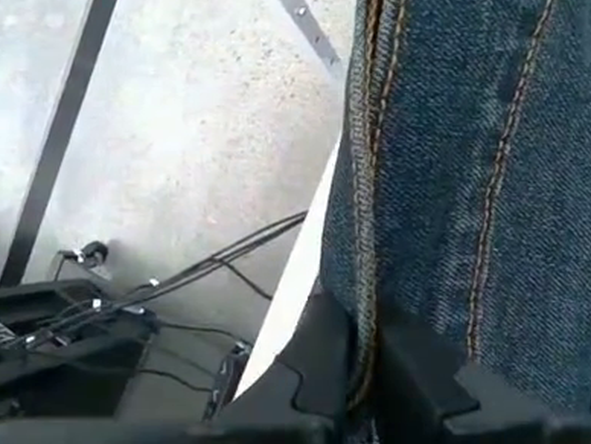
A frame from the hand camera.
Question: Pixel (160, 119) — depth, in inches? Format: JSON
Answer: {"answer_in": 50}

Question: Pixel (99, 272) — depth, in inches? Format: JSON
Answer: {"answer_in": 51}

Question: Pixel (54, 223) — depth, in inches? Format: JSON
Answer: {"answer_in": 54}

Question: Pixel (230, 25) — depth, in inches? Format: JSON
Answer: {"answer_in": 49}

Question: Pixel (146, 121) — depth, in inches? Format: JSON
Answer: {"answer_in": 51}

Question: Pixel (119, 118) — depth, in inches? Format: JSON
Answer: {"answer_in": 52}

